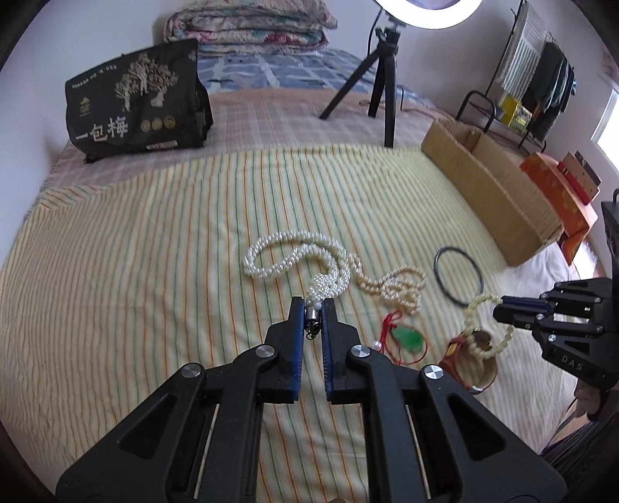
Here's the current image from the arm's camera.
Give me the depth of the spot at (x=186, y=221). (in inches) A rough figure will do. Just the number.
8
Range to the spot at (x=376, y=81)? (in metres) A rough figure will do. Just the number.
0.33
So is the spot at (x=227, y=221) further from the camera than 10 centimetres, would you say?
Yes.
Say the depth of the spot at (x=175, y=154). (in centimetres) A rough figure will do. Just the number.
26
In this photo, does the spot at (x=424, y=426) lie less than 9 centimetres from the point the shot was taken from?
Yes.
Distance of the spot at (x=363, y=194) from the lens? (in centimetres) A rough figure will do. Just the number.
26
